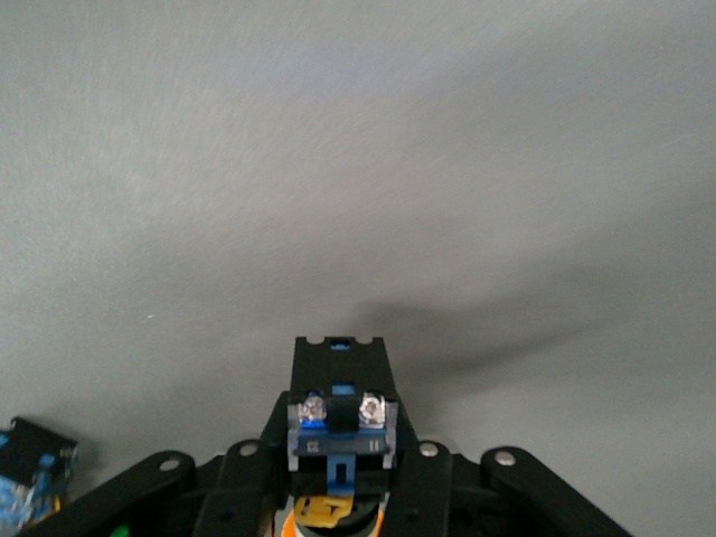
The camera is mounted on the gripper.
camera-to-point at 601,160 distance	15 centimeters.
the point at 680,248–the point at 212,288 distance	18 centimeters.
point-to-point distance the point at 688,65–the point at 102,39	19 centimeters.
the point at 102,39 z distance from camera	14 centimeters.
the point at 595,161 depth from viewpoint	15 centimeters.
